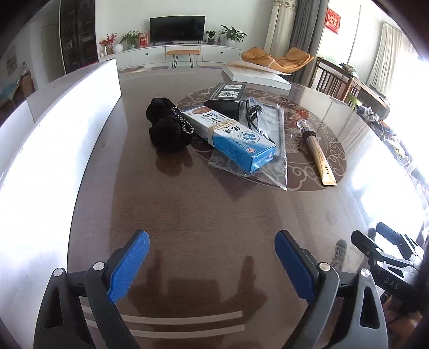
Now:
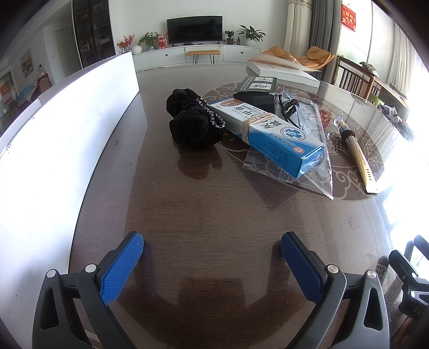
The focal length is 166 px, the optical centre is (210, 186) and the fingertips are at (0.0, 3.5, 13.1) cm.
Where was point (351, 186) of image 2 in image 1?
[307, 179]
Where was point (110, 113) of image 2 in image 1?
[97, 118]
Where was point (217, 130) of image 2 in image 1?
[187, 135]
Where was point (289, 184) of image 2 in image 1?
[247, 178]
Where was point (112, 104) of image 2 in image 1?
[99, 110]
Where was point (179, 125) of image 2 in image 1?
[157, 132]
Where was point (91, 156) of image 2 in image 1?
[81, 158]
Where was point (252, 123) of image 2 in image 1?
[216, 129]
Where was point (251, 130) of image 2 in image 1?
[215, 134]
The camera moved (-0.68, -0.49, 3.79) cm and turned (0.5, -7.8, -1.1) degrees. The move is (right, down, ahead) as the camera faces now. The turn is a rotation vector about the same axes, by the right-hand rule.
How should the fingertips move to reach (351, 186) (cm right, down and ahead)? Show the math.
Same point in image 1: (307, 179)
Lens distortion: too large to triangulate
Estimated depth ≈ 14.4 cm
Right of the camera ≈ 16.9 cm
Down from the camera ≈ 0.0 cm
From the fingertips = (right, down, depth) - fingertips = (16.9, 0.0, 14.4) - (0.0, 3.5, 13.1) = (16.9, -3.5, 1.3) cm
Between the fingers? no
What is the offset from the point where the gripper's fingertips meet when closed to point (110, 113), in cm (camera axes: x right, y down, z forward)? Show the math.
Same point in image 1: (97, 118)
Lens distortion: too large to triangulate
Estimated depth ≈ 19.4 cm
Right of the camera ≈ -14.7 cm
Down from the camera ≈ -10.7 cm
From the fingertips = (right, down, depth) - fingertips = (-14.7, -10.7, 19.4) - (0.0, 3.5, 13.1) = (-14.7, -14.2, 6.3) cm
Between the fingers? no
